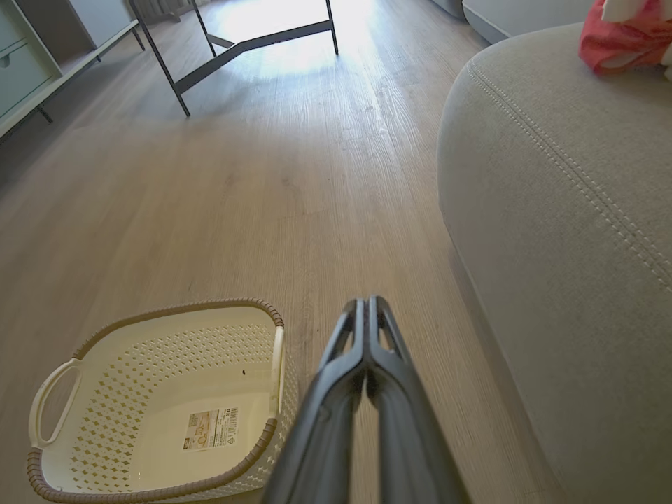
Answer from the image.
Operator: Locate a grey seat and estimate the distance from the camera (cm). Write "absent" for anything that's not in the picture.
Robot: [617, 231], 20.1 cm
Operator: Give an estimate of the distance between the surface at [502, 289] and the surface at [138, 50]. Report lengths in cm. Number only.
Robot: 285.8
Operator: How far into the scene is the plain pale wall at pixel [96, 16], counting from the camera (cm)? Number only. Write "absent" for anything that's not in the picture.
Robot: absent
